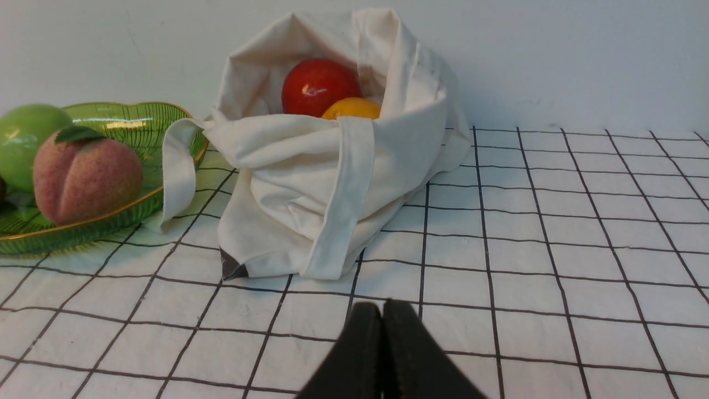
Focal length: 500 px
(1) Measured from the camera, is the spot at pixel [682, 174] farther than the spot at pixel [646, 271]?
[1] No
[2] Yes
Solution: 2
(2) What's the camera's distance to the spot at pixel [505, 117]?
[1] 56.3 cm
[2] 29.7 cm
Solution: 1
(3) the depth at the spot at pixel [543, 358]?
[1] 6.5 cm
[2] 31.0 cm
[3] 3.0 cm
[4] 14.2 cm
Solution: 2
